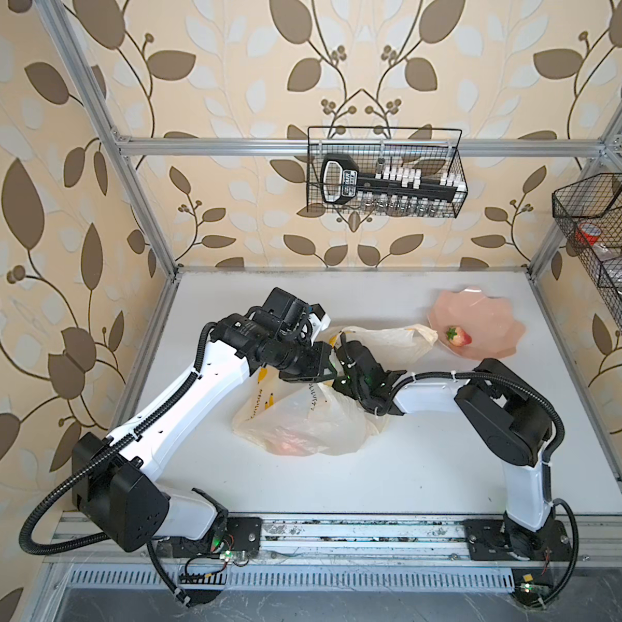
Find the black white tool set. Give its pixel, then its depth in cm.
(374, 189), 85.4 cm
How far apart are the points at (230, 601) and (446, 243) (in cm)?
103.4
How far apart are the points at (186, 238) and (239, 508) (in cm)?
77.9
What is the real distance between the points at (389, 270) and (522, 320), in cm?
42.3
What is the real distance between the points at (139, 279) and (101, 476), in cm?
75.4
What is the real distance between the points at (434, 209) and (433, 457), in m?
0.566
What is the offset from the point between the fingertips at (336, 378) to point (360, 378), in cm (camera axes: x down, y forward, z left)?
0.0, 0.0, -4.8
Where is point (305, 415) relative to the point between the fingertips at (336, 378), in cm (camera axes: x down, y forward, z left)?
7.2, 0.1, 6.0
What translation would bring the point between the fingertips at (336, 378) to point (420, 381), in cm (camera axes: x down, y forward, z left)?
-1.2, -8.7, -14.4
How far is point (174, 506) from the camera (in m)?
0.527
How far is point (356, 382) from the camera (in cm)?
74.9
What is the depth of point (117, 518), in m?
0.407
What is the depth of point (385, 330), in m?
0.827
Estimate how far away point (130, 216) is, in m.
1.063
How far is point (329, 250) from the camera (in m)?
1.207
